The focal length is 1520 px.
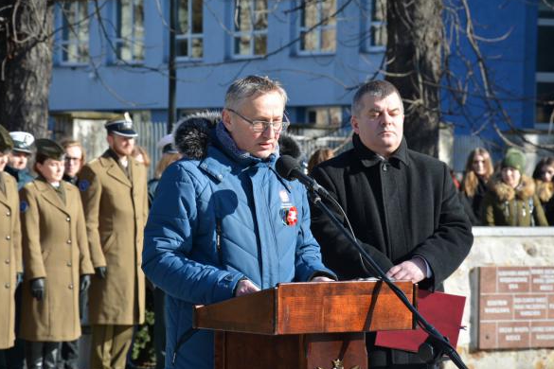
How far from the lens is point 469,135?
28.3 m

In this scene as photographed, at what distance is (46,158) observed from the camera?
12049mm

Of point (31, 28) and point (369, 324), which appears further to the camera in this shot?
point (31, 28)

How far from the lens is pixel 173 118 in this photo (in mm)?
25631

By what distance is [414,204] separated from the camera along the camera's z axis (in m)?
7.19

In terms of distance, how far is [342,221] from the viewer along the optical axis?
268 inches

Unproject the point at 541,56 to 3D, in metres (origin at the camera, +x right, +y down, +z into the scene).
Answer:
(6.71, -3.26, 38.49)

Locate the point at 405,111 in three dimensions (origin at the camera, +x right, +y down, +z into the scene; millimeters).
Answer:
(1240, -707, 14589)

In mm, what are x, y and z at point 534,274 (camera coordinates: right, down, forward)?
(1986, 697, 11684)

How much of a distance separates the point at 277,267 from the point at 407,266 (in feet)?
3.76

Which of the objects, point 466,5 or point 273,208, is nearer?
point 273,208

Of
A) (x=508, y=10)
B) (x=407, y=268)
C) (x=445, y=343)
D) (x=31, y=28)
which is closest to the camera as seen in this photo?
(x=445, y=343)

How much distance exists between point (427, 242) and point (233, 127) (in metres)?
1.58

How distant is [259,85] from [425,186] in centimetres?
167

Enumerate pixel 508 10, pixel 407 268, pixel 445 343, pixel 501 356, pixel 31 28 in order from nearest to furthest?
pixel 445 343, pixel 407 268, pixel 501 356, pixel 31 28, pixel 508 10

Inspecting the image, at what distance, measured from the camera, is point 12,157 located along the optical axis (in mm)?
12908

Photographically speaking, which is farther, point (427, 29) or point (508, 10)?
point (508, 10)

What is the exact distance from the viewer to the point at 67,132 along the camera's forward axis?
70.2 feet

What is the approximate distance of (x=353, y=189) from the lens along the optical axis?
7.13 metres

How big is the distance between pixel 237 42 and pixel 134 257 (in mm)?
29708

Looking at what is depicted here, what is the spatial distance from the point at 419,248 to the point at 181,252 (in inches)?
65.7

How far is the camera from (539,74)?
38332mm

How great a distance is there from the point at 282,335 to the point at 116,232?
299 inches
